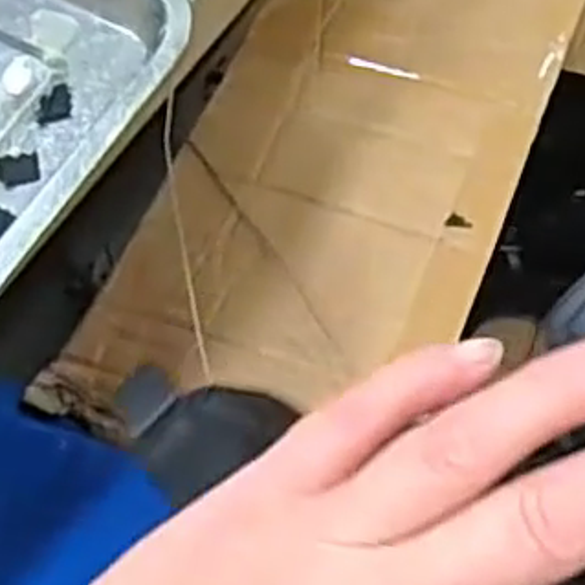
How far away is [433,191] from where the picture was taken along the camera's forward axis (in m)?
0.564

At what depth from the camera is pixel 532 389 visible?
206 millimetres

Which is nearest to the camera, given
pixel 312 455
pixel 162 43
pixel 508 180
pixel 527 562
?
pixel 527 562

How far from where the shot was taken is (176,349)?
1.784 ft

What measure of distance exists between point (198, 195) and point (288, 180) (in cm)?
4.8

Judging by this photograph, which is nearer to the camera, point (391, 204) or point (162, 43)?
point (162, 43)

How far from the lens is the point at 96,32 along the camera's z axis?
1.578ft

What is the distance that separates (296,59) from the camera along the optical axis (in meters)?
0.618

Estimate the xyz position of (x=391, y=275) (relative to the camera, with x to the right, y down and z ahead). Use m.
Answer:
(0.049, -0.008, 0.548)

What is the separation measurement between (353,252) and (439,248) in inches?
1.71

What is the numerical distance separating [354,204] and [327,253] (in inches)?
1.27

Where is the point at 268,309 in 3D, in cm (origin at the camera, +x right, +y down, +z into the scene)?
(-1.1, 0.8, 54.2)

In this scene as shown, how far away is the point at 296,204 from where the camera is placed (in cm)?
57.4

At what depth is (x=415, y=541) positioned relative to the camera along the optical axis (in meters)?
0.203

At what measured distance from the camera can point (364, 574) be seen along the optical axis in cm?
20.2

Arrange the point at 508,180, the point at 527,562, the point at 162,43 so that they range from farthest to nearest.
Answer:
the point at 508,180 → the point at 162,43 → the point at 527,562

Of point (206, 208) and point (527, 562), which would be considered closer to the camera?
point (527, 562)

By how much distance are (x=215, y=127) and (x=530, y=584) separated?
0.445 metres

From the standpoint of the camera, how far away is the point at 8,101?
0.469 m

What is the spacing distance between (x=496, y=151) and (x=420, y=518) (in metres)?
0.388

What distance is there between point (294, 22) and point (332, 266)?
165 millimetres

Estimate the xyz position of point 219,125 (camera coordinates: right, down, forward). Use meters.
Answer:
(-0.040, -0.093, 0.612)

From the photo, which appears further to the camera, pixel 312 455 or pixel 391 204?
pixel 391 204
